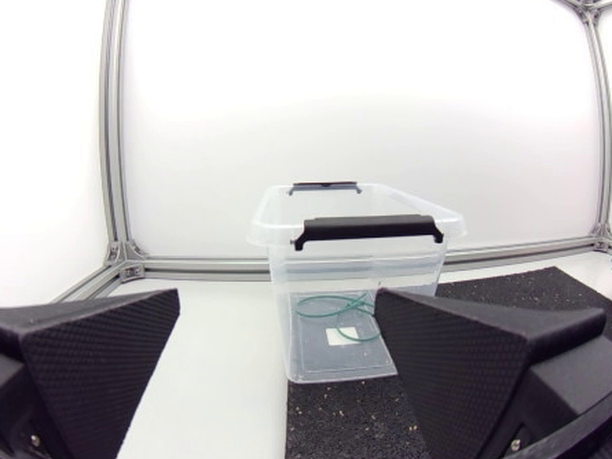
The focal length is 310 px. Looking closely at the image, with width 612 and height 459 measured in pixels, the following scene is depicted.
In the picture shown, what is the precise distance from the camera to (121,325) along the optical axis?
66 millimetres

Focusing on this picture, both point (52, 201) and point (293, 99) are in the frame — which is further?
point (293, 99)

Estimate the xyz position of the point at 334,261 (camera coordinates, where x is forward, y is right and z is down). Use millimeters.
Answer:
(255, 24, 27)

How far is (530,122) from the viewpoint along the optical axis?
1.966 ft

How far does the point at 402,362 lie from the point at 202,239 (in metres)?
0.60

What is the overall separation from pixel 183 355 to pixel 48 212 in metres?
0.33

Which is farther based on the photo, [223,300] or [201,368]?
[223,300]

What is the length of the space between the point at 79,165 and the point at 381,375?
1.964ft

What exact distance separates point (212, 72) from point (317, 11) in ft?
0.83

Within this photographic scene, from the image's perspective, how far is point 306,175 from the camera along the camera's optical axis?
2.006 ft

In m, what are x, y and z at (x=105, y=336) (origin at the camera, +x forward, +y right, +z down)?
(0.059, -0.046, 0.026)

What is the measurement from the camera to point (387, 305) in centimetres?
9.9

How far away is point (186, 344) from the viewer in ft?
1.25

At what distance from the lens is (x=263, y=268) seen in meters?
0.60

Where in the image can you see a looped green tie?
[333,308]

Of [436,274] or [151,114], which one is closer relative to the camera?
[436,274]

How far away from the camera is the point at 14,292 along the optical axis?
292 mm

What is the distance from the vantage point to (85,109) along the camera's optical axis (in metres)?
0.46
